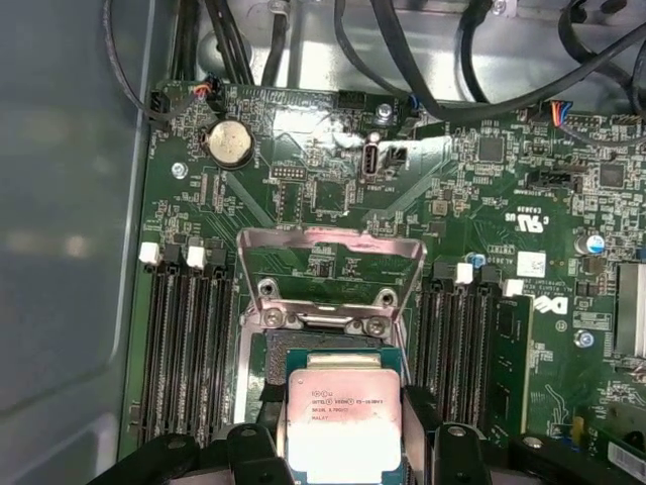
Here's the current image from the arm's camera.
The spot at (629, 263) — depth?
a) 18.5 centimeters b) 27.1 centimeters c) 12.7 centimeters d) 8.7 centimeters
a

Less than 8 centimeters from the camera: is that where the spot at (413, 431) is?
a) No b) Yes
a

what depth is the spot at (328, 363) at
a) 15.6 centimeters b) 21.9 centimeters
a

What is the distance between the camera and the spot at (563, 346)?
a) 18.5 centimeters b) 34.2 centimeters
a

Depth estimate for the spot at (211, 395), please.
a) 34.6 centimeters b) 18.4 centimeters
b

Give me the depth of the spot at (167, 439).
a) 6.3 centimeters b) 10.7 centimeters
b

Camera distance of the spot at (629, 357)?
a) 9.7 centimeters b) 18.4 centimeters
b

